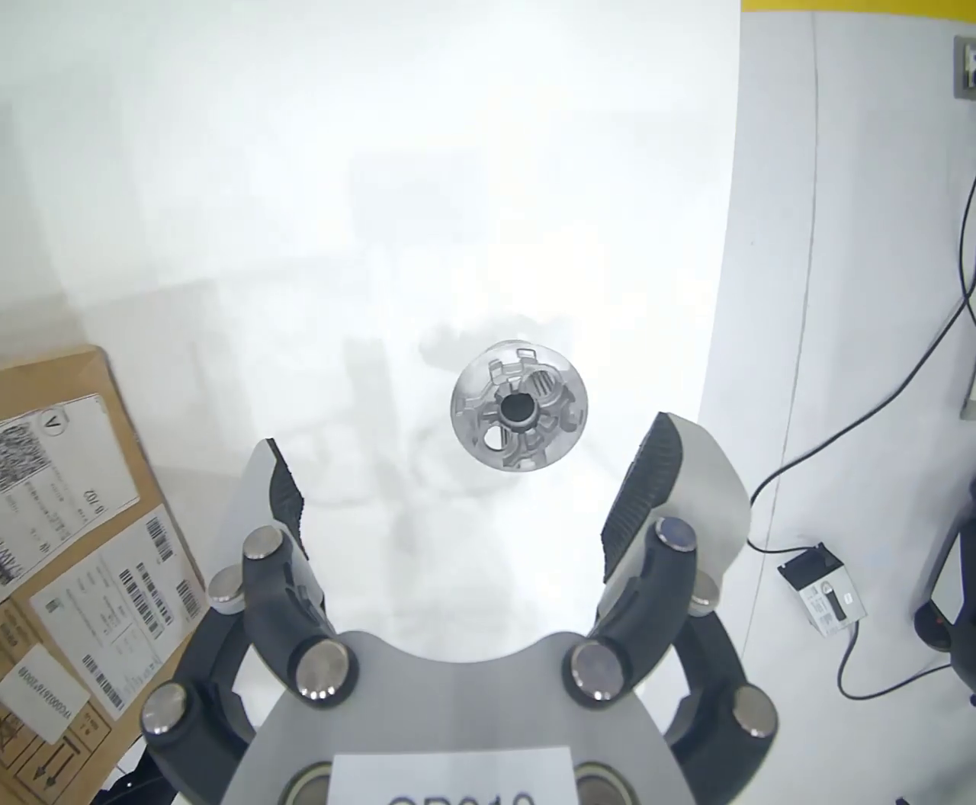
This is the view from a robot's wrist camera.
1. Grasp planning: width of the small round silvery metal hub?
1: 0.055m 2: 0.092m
1: 0.055m
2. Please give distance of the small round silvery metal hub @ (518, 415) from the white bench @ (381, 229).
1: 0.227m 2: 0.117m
2: 0.117m
